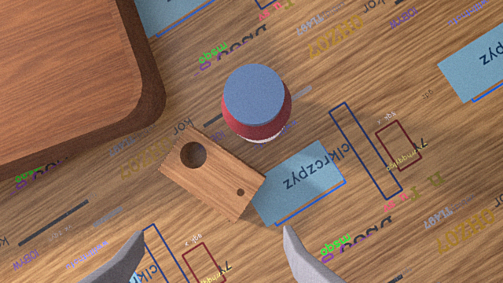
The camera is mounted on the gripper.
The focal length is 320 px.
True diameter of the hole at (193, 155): 2.1 centimetres
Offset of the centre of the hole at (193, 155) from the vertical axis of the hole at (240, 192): 4.7 centimetres
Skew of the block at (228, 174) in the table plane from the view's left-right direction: 34°
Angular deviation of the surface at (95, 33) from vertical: 90°
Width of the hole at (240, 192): 0.6 centimetres
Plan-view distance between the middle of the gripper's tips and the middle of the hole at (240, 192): 1.4 centimetres
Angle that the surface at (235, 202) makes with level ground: 0°
